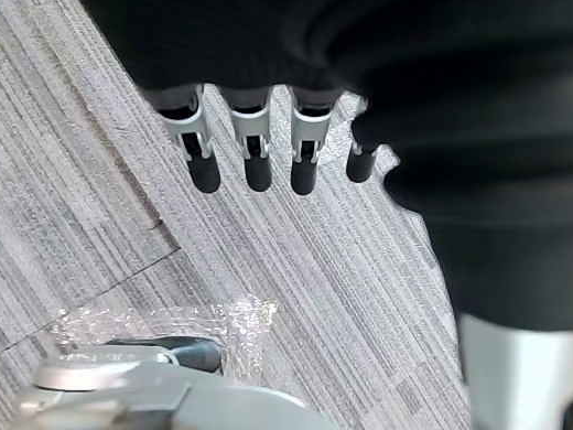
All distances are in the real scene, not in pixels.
Q: distance between the spot at 294,61 and the spot at 379,265? Roughly is fine.
Answer: 58 cm
The spot at 162,169 or the spot at 558,335, farther from camera?
Answer: the spot at 162,169
i need the depth for the spot at 294,61
Roughly is fine.
Answer: 8 cm
